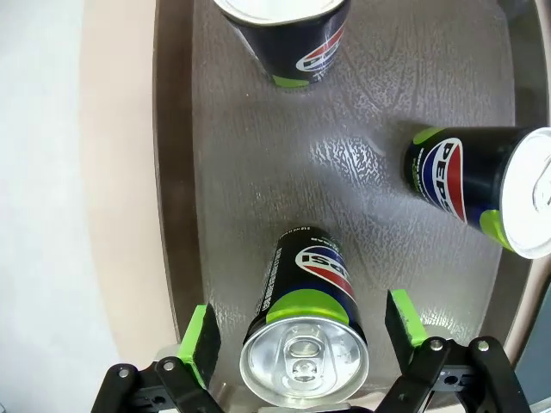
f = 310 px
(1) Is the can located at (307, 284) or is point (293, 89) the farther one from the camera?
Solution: Point (293, 89).
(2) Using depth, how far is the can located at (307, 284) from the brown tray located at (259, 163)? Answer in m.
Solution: About 0.106 m.
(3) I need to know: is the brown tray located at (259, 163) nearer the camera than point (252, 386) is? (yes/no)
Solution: No.
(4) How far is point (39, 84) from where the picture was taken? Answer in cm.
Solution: About 21.8 cm.
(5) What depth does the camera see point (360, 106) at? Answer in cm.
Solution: About 19.7 cm.
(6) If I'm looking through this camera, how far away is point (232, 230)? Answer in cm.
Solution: About 22.7 cm.
